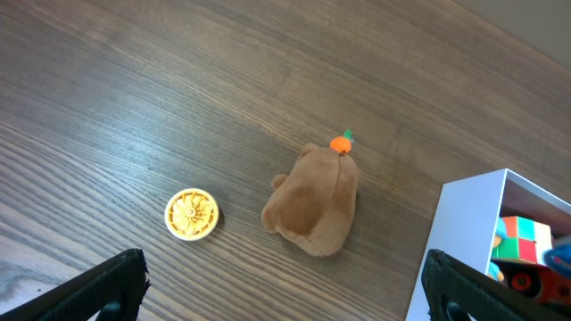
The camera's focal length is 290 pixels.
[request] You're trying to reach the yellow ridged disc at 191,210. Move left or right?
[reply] left
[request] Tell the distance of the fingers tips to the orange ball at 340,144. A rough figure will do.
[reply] 9 inches
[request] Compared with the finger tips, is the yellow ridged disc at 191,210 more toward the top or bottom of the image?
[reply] top
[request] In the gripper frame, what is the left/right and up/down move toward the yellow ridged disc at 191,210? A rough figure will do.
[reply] left 4 inches; down 4 inches
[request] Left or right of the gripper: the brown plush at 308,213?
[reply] right
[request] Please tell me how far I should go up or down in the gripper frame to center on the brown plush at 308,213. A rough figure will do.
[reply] down 3 inches
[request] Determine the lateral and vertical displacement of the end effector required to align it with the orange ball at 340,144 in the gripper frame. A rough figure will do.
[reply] right 2 inches; down 2 inches
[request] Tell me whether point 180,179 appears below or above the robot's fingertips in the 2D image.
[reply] above
